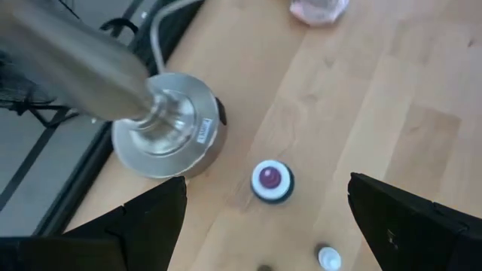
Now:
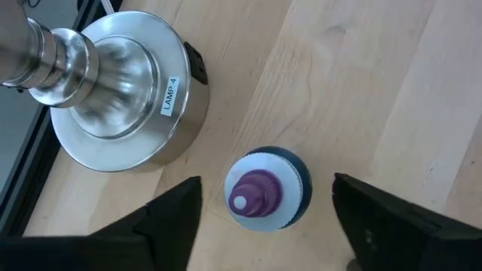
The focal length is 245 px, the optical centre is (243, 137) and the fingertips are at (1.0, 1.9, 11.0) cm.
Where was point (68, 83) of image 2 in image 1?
[149, 119]
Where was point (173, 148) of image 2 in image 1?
[200, 166]
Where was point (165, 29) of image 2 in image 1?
[204, 88]
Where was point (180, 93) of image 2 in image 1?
[211, 129]
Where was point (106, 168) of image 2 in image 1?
[150, 176]
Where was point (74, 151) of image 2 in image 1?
[130, 162]
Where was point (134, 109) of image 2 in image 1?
[178, 137]
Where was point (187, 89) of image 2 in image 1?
[216, 127]
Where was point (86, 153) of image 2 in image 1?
[139, 164]
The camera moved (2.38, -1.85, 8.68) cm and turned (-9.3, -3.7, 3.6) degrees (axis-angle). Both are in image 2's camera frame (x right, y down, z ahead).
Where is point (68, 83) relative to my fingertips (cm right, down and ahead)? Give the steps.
In image 1: (149, 119)
Lens distortion: small
With the camera's turn undone = (149, 119) rotated by (9.3, 3.7, -3.6) degrees = (163, 85)
Disparity in x = 163 - 68 = 95 px
Pixels from centre = 163 - 243 = -80 px
Depth = (focal length * move right - pixels from centre * move ahead) / disparity = (245 * 2.38 - (-80) * 8.68) / 95 = (583.1 - (-694.4)) / 95 = 1277.5 / 95 = 13.4 cm
Right of the camera ≈ -9.7 cm
Down from the camera ≈ -3.1 cm
Offset = (right, down, depth) - fingertips = (-9.7, -3.1, 13.4) - (1.0, 1.9, 11.0) = (-10.7, -5.0, 2.4) cm
If I closed now, would that point be between the fingertips? no
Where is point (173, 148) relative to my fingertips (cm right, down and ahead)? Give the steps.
In image 1: (200, 166)
Lens distortion: small
With the camera's turn undone = (200, 166) rotated by (9.3, 3.7, -3.6) degrees = (217, 128)
Disparity in x = 217 - 173 = 44 px
Pixels from centre = 217 - 243 = -26 px
Depth = (focal length * move right - pixels from centre * move ahead) / disparity = (245 * 2.38 - (-26) * 8.68) / 44 = (583.1 - (-225.68)) / 44 = 808.78 / 44 = 18.4 cm
Right of the camera = (x - centre x) * depth / focal length = (173 - 243) * 18.4 / 245 = -5.3 cm
Down from the camera = (y - centre y) * depth / focal length = (148 - 137) * 18.4 / 245 = 0.8 cm
Offset = (right, down, depth) - fingertips = (-5.3, 0.8, 18.4) - (1.0, 1.9, 11.0) = (-6.3, -1.1, 7.4) cm
If I closed now, would that point be between the fingertips? no
